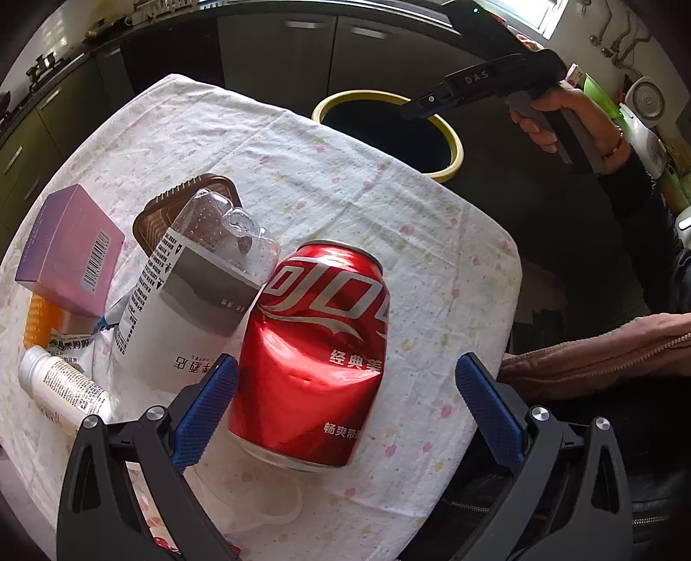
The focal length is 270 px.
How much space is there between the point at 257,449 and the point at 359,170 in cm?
23.8

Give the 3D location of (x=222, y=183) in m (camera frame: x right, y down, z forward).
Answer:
(-0.075, -0.063, 0.145)

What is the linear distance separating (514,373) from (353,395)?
227mm

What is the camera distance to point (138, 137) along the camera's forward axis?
22.4 cm

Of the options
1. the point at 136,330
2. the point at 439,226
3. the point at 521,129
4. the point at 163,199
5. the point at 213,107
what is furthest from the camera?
the point at 521,129

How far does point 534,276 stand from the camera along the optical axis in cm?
104.2

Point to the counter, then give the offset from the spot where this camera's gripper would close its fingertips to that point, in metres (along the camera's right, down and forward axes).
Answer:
(432, 242), offset (0.078, -0.072, 0.090)

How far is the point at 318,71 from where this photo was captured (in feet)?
1.965

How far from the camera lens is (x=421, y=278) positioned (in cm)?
20.7

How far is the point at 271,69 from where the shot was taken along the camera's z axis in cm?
61.3

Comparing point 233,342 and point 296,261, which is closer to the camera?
point 296,261

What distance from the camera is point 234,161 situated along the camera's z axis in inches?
8.81

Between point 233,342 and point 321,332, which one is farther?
point 233,342

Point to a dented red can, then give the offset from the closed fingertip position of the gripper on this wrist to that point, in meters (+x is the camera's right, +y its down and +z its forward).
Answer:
(315, 354), offset (-0.013, -0.002, -0.009)

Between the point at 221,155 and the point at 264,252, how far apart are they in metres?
0.175

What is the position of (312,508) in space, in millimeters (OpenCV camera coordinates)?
(-21, 155, 135)

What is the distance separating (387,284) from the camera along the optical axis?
20.1 centimetres

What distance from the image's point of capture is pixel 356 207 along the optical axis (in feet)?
0.726

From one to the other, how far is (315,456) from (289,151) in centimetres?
25.3
